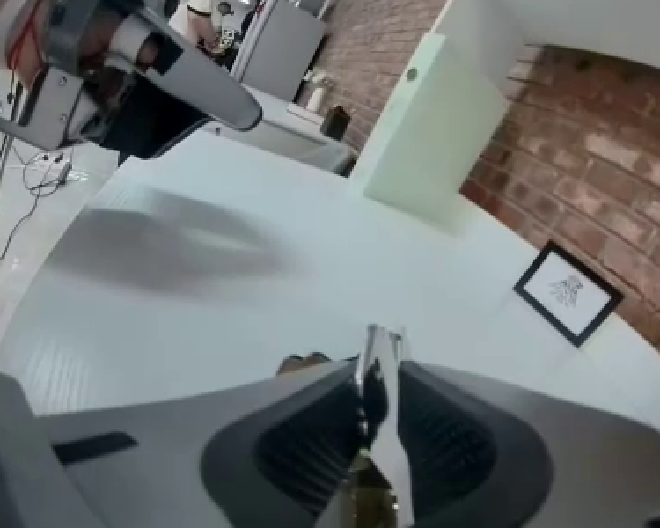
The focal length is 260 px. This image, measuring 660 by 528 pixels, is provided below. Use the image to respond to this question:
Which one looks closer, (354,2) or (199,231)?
(199,231)

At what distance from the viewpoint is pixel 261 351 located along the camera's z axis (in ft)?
0.516

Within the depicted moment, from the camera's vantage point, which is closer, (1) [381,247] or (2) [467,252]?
(1) [381,247]

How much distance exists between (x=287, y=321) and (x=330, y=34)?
2631 millimetres

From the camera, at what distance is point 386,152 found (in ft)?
1.422

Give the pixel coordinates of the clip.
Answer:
[374,474]

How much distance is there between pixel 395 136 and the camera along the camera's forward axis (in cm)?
41.7

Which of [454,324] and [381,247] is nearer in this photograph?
[454,324]

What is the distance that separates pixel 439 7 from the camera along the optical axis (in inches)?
29.06

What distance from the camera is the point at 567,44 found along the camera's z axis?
298 mm

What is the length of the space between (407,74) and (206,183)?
14.78 inches

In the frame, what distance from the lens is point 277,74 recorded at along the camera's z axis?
1.942 meters

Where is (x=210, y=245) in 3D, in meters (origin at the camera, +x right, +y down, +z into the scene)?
(-0.097, -0.013, 0.212)

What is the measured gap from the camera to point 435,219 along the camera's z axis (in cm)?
57.8

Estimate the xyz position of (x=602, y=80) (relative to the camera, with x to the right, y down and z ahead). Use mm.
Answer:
(561, -377, 289)

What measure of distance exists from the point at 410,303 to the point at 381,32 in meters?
1.575

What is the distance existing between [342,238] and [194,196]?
0.167 metres

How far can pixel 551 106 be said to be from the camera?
1.324 feet
